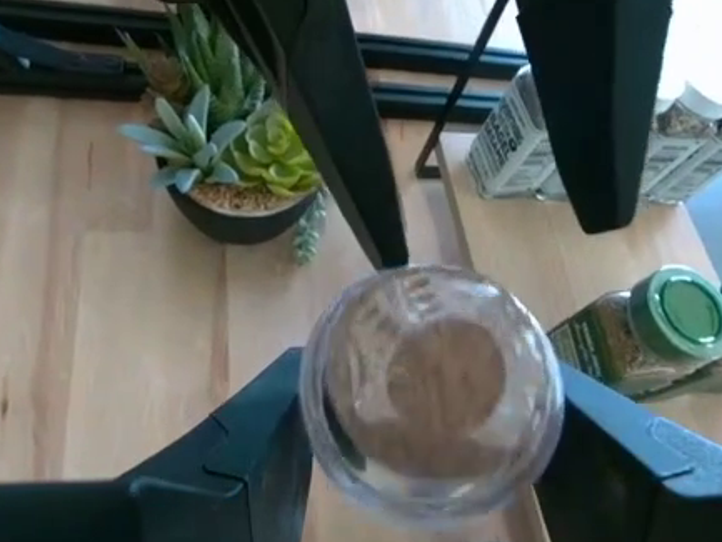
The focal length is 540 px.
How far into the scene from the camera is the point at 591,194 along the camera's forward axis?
0.10 metres

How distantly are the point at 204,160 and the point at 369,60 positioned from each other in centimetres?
22.8

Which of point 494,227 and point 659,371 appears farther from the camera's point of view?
point 494,227

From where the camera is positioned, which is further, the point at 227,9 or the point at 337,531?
the point at 337,531

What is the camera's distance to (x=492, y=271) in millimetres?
345

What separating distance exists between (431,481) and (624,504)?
0.02m

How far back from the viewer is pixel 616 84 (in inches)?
3.39

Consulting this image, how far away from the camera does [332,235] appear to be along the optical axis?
1.250 ft

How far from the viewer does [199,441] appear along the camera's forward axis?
0.07 meters

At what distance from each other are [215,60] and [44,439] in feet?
0.72

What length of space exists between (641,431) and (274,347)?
11.11 inches

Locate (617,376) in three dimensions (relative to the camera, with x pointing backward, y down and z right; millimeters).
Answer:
(-248, 49, 119)

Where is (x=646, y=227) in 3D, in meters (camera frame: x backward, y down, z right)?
(-0.394, -0.032, 0.209)

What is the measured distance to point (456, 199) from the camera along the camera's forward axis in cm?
36.5

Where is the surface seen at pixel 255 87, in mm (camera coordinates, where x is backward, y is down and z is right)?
(-305, -103, -59)

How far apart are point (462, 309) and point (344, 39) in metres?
0.04

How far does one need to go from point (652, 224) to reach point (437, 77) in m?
0.21

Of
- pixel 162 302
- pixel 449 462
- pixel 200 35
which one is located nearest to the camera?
pixel 449 462

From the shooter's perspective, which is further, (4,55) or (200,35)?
(4,55)

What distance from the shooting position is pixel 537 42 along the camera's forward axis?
107 millimetres

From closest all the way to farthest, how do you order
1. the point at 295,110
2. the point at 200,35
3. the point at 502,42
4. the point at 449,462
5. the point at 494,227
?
the point at 449,462
the point at 295,110
the point at 200,35
the point at 494,227
the point at 502,42

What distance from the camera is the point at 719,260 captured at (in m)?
1.61

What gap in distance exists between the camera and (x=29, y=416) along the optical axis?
286mm
